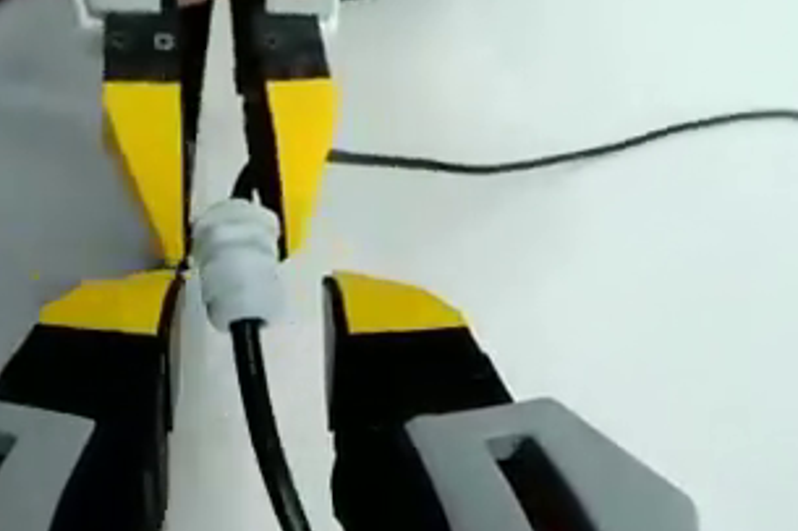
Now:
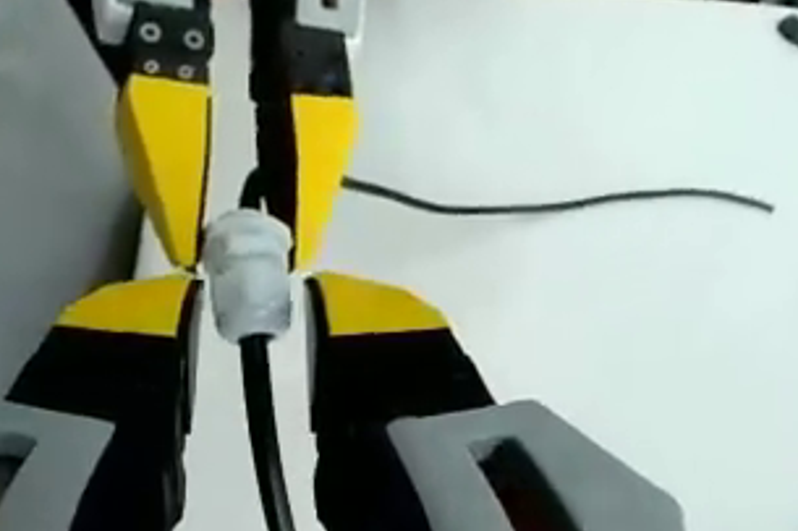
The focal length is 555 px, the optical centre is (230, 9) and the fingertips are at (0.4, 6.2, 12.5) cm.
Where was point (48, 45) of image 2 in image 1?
[57, 60]
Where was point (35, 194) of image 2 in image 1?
[67, 205]
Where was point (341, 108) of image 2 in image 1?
[320, 89]
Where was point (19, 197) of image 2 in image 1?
[52, 209]
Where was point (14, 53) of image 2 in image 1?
[27, 72]
